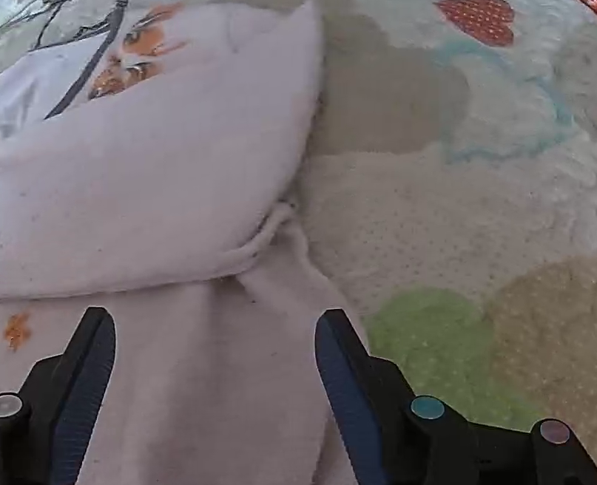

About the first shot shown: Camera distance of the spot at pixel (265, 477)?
Approx. 152 mm
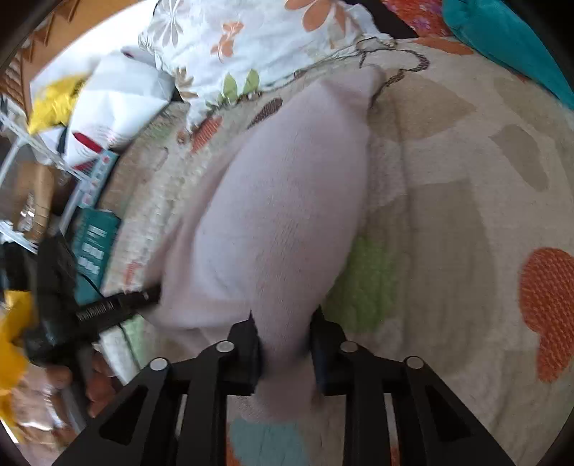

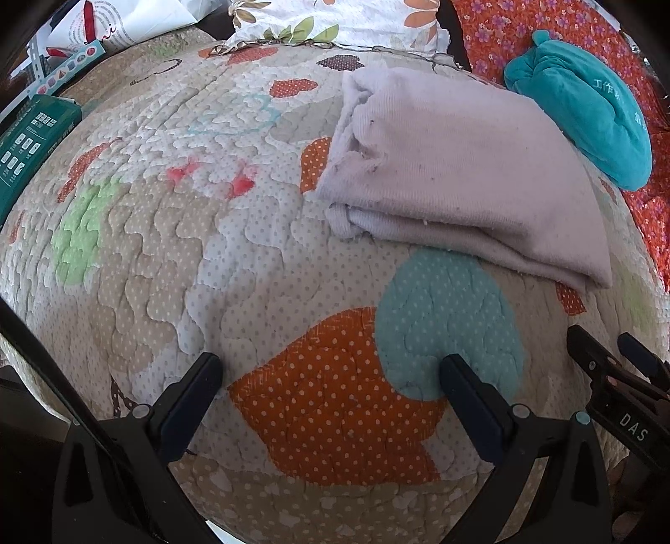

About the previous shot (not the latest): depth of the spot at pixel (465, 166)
Approx. 111 mm
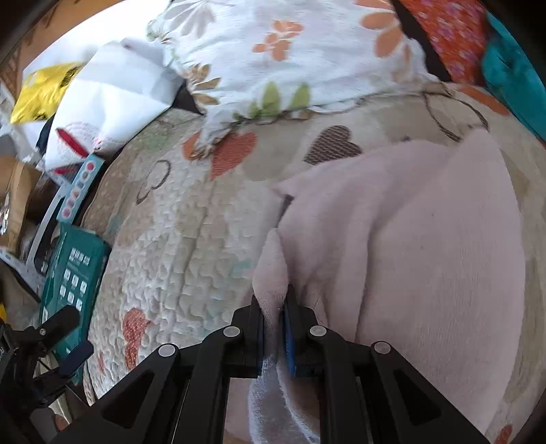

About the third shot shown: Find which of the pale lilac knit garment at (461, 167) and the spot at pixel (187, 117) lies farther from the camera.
The spot at pixel (187, 117)
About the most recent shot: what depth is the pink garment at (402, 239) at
Approx. 115 mm
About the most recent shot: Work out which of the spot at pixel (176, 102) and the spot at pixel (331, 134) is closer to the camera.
The spot at pixel (331, 134)
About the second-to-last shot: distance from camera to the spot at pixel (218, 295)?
Approx. 114 mm
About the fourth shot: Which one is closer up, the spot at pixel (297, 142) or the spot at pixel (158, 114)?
The spot at pixel (297, 142)
